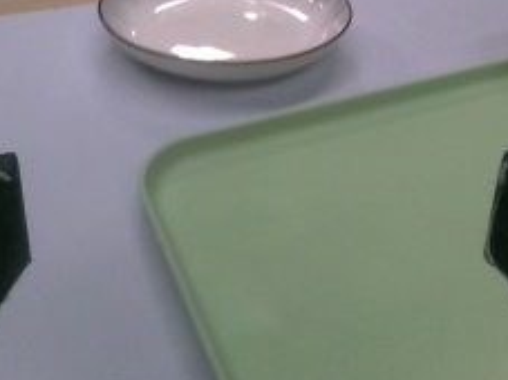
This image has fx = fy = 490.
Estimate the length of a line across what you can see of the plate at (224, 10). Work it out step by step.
Physical size ≈ 17.5 cm
Edges: (101, 20), (350, 20)
Size in pixels = 350 - 101 = 249 px
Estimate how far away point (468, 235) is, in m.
0.227
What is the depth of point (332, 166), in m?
0.261
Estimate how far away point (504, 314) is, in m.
0.196
